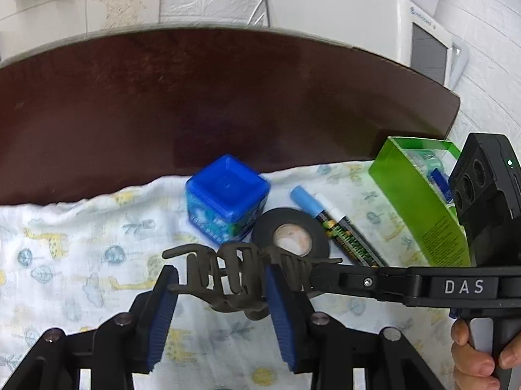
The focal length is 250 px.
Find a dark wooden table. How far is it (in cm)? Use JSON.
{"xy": [163, 107], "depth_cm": 17.7}
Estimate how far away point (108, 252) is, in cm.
20.5
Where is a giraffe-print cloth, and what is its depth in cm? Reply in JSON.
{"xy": [54, 252], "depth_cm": 19.4}
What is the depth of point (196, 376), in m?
0.150
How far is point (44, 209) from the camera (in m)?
0.187
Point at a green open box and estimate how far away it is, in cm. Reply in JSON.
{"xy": [420, 198], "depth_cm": 23.7}
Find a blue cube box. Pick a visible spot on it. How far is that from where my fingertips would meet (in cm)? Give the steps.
Where the fingertips would meet: at (224, 274), depth ≈ 13.1 cm
Blue cube box: at (226, 198), depth ≈ 18.8 cm
Ahead = object depth - fingertip depth = 18.8 - 13.1 = 5.7 cm
Right of the fingertips ≈ 0.2 cm
Down from the fingertips ≈ -4.4 cm
Total distance = sqrt(ahead^2 + right^2 + down^2) = sqrt(5.7^2 + 0.2^2 + (-4.4)^2) = 7.2 cm
